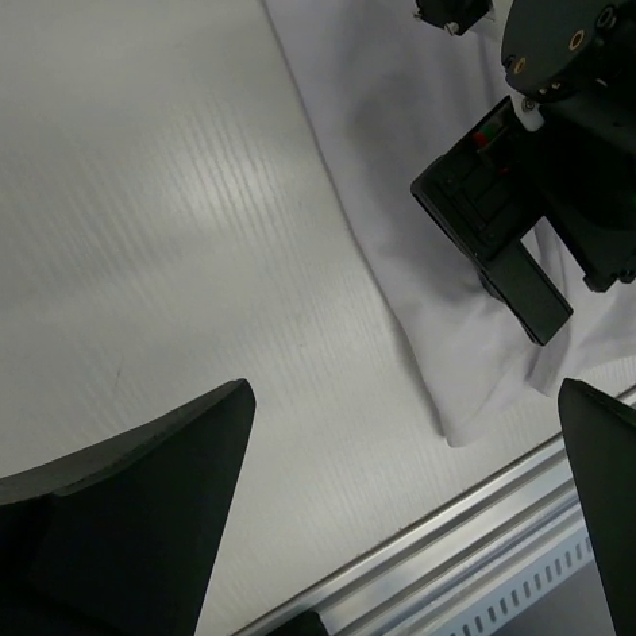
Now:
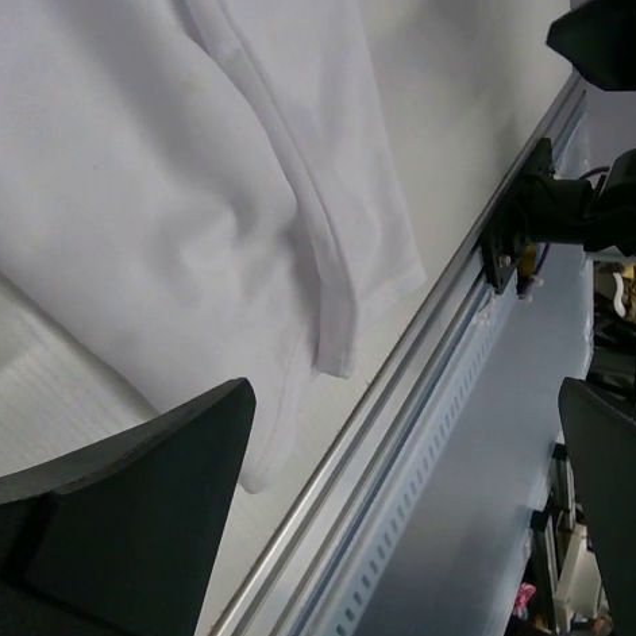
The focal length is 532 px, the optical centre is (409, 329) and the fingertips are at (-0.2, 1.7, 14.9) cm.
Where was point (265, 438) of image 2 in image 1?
[471, 410]
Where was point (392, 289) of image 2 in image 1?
[614, 348]
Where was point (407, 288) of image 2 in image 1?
[631, 351]
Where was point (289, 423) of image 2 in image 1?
[494, 409]
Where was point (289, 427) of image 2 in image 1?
[493, 412]
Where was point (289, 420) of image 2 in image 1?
[495, 407]
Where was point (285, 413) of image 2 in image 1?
[492, 402]
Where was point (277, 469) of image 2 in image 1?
[479, 437]
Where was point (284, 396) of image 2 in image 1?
[495, 389]
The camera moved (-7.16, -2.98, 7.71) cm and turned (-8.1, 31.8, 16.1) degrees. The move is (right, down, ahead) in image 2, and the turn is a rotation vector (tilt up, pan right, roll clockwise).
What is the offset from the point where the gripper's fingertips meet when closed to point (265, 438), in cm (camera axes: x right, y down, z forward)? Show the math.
In image 1: (471, 410)
Lens distortion: small
Corrected for the turn = (471, 410) rotated by (8.1, -31.8, -16.1) degrees = (176, 359)
Shift in x = 176 - 265 = -89 px
Pixels from centre = 176 - 409 = -233 px
Depth = (focal length × move right - pixels from centre × move ahead) / shift = (532 × (-7.16) - (-233) × 7.71) / (-89) = (-3809.12 - (-1796.43)) / (-89) = -2012.69 / (-89) = 22.6 cm
Right of the camera = (x - centre x) × depth / focal length = (265 - 409) × 22.6 / 532 = -6.1 cm
Down from the camera = (y - centre y) × depth / focal length = (438 - 329) × 22.6 / 532 = 4.6 cm
From the fingertips = (right, down, depth) - fingertips = (-6.1, 4.6, 22.6) - (-0.2, 1.7, 14.9) = (-5.9, 2.9, 7.7) cm
Between the fingers? no
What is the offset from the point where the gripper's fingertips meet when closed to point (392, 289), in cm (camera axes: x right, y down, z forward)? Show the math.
In image 1: (614, 348)
Lens distortion: small
Corrected for the turn = (614, 348) rotated by (8.1, -31.8, -16.1) degrees = (299, 258)
Shift in x = 299 - 392 = -93 px
Pixels from centre = 299 - 409 = -110 px
Depth = (focal length × move right - pixels from centre × move ahead) / shift = (532 × (-7.16) - (-110) × 7.71) / (-93) = (-3809.12 - (-848.1)) / (-93) = -2961.02 / (-93) = 31.8 cm
Right of the camera = (x - centre x) × depth / focal length = (392 - 409) × 31.8 / 532 = -1.0 cm
Down from the camera = (y - centre y) × depth / focal length = (289 - 329) × 31.8 / 532 = -2.4 cm
From the fingertips = (right, down, depth) - fingertips = (-1.0, -2.4, 31.8) - (-0.2, 1.7, 14.9) = (-0.8, -4.1, 16.9) cm
Between the fingers? no
